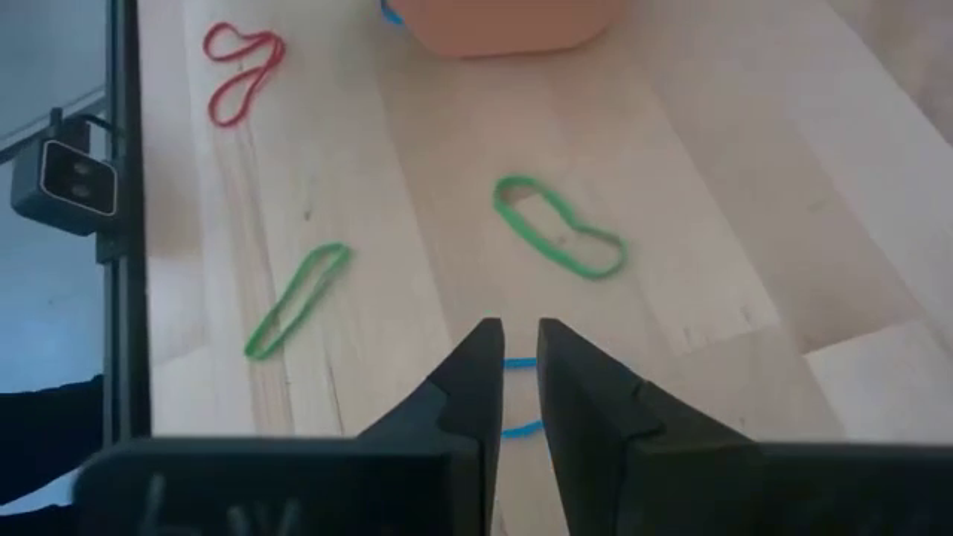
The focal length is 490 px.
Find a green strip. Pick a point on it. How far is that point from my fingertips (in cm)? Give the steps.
Where the fingertips would meet: at (521, 349), depth ≈ 10.9 cm
Green strip: at (514, 180), depth ≈ 25.7 cm
Forward = object depth − fingertip depth = 25.7 − 10.9 = 14.8 cm
Right of the fingertips ≈ 1.1 cm
Down from the fingertips ≈ -6.4 cm
Distance = √(forward² + right² + down²) = √(14.8² + 1.1² + (-6.4)²) = 16.2 cm
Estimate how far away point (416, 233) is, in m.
0.264
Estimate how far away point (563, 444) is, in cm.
8.7
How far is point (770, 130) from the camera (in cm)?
22.8
